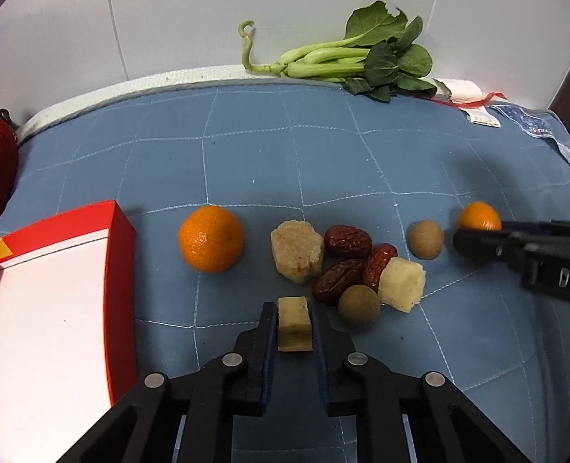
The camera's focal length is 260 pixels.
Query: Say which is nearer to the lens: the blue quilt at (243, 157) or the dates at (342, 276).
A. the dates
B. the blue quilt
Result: A
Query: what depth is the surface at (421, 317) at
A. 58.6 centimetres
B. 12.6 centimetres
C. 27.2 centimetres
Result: B
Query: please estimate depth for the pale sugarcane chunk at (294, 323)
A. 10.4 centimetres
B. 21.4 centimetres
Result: A
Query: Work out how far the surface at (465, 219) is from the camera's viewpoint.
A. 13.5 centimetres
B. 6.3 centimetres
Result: A
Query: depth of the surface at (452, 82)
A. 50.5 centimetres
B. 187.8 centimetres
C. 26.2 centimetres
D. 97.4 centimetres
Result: C
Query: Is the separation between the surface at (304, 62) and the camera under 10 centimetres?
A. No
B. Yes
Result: A
